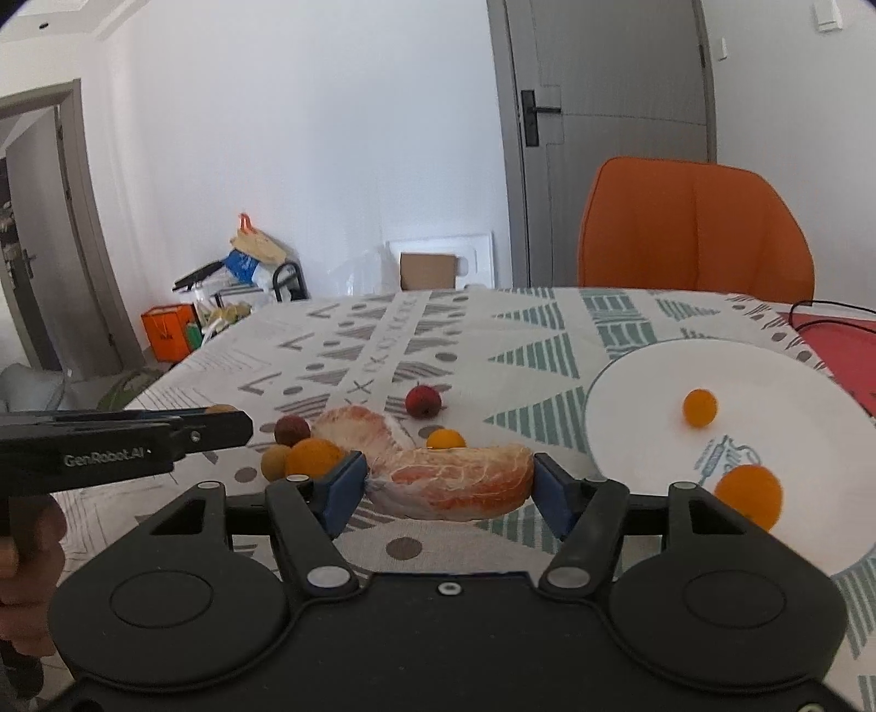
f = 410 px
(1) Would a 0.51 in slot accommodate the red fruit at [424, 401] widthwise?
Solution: No.
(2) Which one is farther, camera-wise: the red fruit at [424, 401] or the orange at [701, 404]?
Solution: The red fruit.
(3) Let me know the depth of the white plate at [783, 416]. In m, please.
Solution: About 0.208 m.
